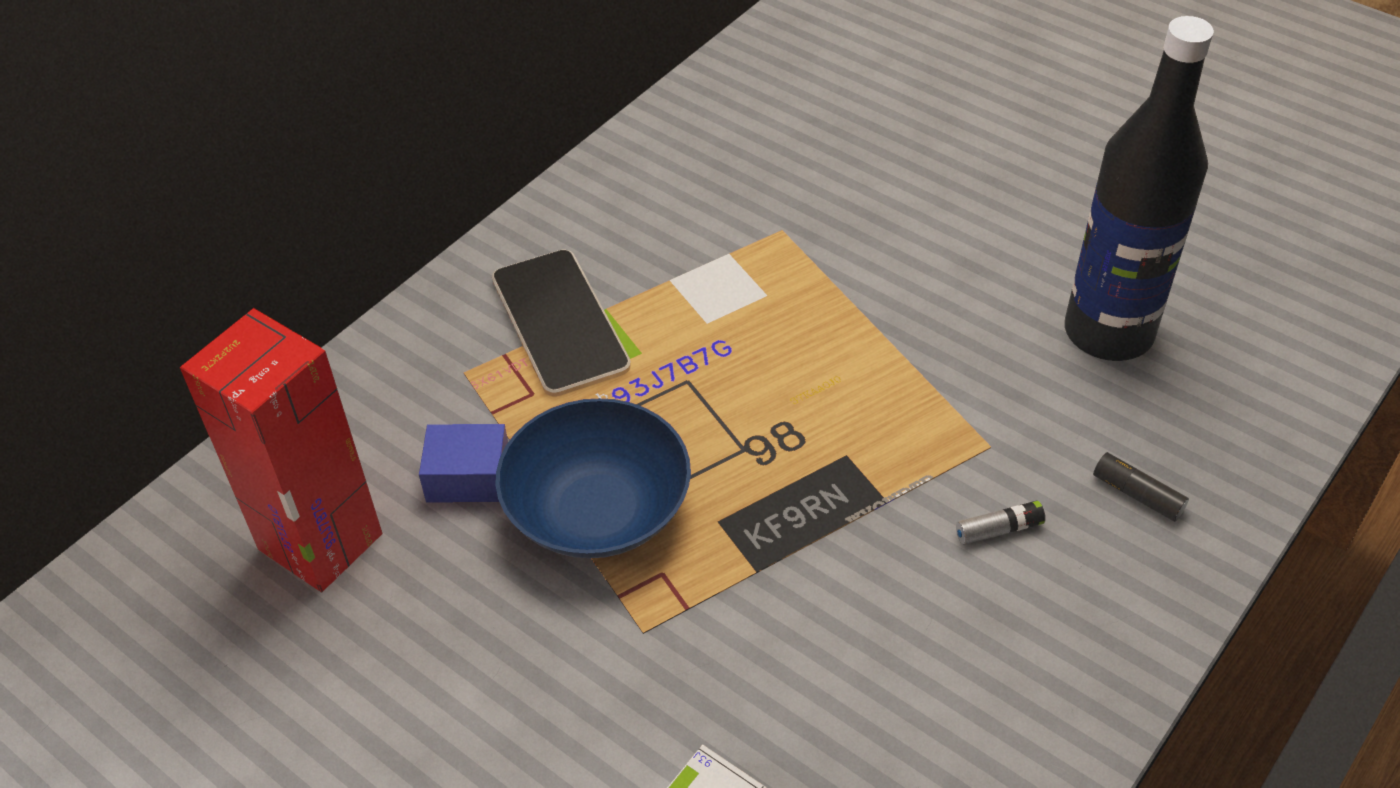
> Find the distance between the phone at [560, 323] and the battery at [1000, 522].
15.9 inches
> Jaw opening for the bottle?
2.9 inches
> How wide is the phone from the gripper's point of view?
3.0 inches
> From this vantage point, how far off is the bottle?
43.8 inches
